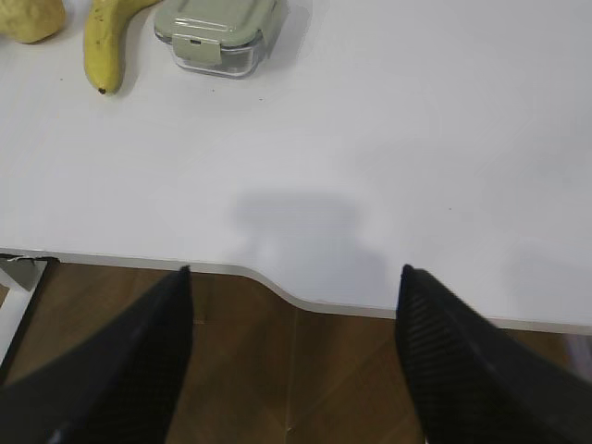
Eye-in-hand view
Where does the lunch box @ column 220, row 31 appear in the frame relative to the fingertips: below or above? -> In the frame, the lunch box @ column 220, row 31 is above the fingertips.
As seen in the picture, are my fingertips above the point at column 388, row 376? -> Yes.
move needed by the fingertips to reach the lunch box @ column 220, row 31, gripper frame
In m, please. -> 0.059 meters to the left, 0.045 meters up and 0.341 meters forward to get there.
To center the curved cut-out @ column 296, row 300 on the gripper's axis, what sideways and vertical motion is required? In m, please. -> The sideways and vertical offset from the gripper's axis to the curved cut-out @ column 296, row 300 is 0.005 meters to the right and 0.131 meters down.
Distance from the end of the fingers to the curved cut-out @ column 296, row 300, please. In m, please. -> The fingertips are 0.222 meters from the curved cut-out @ column 296, row 300.
